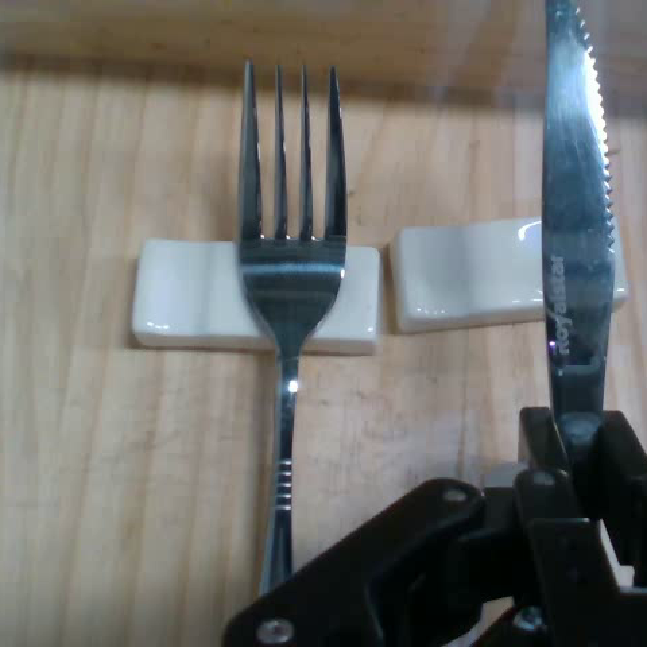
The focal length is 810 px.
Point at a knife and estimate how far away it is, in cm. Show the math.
Location: (577, 216)
Edge pixels: (542, 226), (612, 226)
Size in pixels = 612 - 542 = 70 px
Actual size ≈ 1.5 cm
Depth = focal length × actual size / size in pixels = 810 × 1.5 / 70 = 17.4 cm
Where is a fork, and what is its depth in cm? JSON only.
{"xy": [293, 275], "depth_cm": 24.6}
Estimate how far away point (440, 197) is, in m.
0.281
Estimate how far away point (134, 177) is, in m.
0.272
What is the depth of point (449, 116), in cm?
28.8
